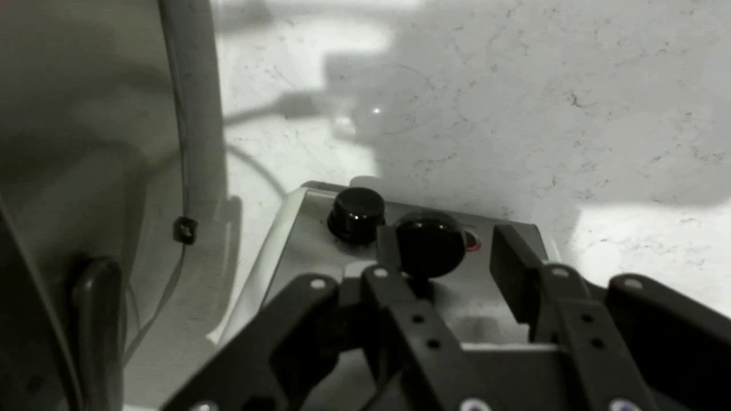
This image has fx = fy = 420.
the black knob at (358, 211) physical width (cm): 2.6
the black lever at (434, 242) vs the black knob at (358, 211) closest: black lever
